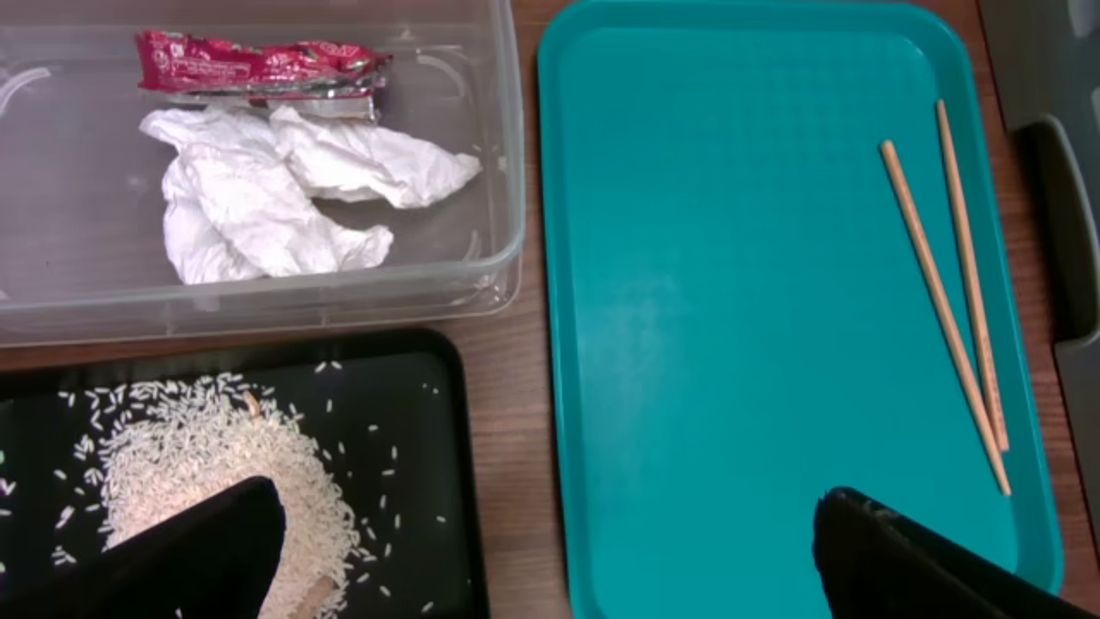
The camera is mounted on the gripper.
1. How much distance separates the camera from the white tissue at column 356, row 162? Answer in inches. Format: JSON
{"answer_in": 11.8}
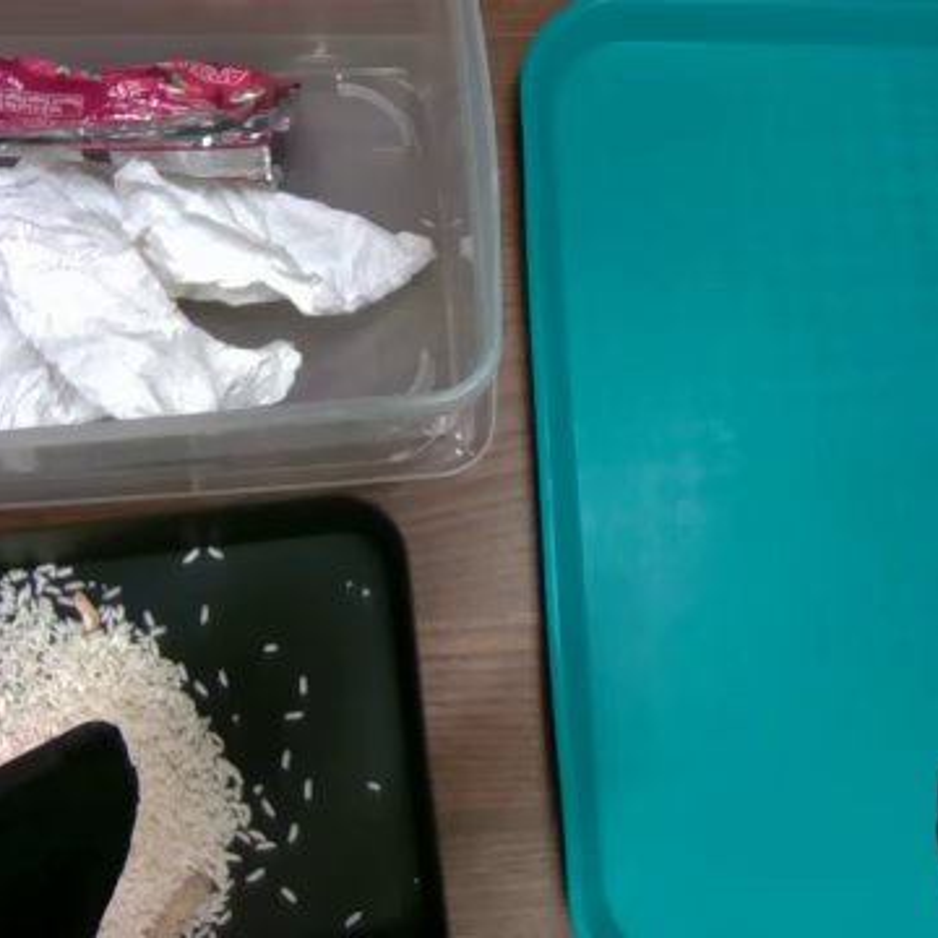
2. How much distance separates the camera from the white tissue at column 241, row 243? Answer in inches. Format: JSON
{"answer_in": 11.7}
